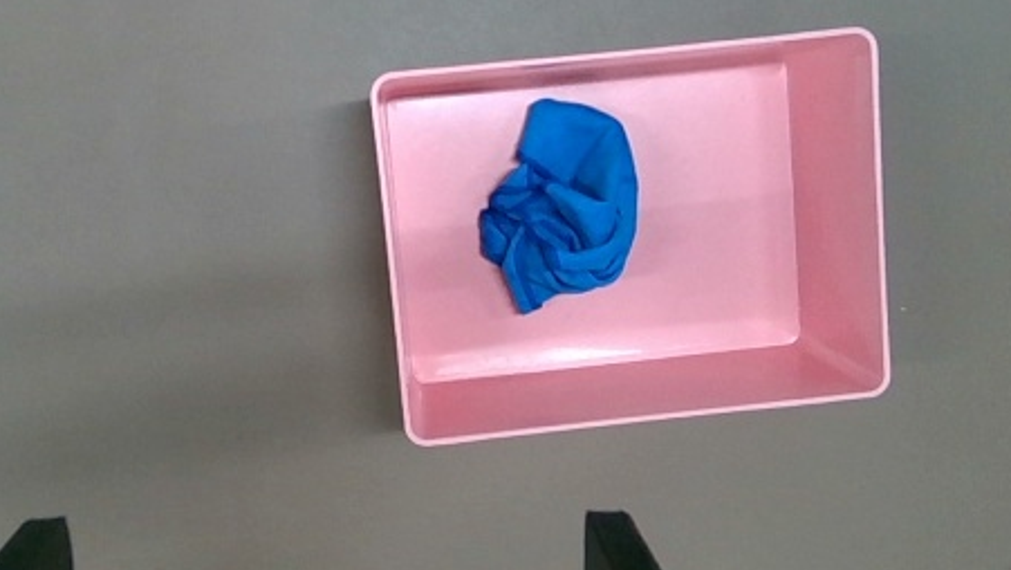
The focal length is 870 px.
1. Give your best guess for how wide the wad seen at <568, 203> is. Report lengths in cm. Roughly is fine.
10 cm
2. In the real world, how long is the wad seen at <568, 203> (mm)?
151 mm
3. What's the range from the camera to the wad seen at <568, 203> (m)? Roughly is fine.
0.59 m
